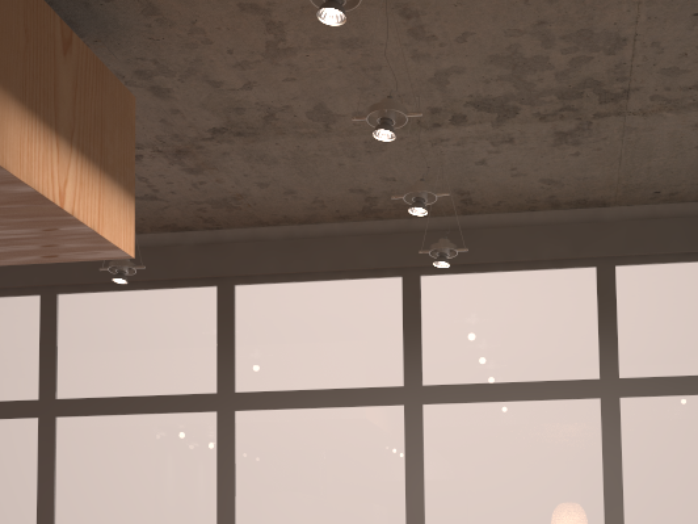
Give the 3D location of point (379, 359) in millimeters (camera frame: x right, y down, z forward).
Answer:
(163, 513, 6140)

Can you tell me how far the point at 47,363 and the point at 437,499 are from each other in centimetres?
230

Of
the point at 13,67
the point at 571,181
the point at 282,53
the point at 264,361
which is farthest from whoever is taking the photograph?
the point at 264,361

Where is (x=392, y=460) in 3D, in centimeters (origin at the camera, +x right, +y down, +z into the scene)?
(23, 103, 599)

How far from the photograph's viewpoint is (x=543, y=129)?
507cm

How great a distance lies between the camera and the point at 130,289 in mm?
6501

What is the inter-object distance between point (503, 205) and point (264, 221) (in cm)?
128

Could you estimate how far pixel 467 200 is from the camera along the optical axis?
6.00 meters

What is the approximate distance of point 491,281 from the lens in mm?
6133

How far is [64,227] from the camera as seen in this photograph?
12.2ft

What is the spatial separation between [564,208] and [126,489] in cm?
278

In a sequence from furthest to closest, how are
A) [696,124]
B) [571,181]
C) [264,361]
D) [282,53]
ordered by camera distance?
[264,361], [571,181], [696,124], [282,53]

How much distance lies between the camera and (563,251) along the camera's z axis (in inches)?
238

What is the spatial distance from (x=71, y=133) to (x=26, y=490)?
3276mm

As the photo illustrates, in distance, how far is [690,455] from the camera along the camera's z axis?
5.71 m

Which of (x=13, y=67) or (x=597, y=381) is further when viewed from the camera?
(x=597, y=381)

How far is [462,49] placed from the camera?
14.2ft

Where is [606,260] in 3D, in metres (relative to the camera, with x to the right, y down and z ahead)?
(1.34, -0.01, 6.04)

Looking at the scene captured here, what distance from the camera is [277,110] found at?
4.88 metres

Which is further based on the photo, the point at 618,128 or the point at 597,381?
the point at 597,381

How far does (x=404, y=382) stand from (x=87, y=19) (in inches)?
106

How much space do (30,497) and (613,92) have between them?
12.4 ft

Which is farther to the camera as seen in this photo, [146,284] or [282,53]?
[146,284]
